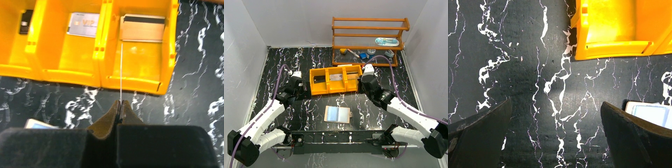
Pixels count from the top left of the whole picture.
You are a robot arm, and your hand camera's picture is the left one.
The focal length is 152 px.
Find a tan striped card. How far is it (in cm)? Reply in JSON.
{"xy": [142, 27], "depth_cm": 32.2}
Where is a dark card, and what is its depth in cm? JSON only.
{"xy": [26, 21], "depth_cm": 35.1}
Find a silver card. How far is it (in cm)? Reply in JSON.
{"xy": [83, 24], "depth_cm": 33.9}
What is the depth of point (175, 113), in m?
0.299
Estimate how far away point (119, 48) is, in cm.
32.7
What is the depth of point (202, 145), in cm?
3.1
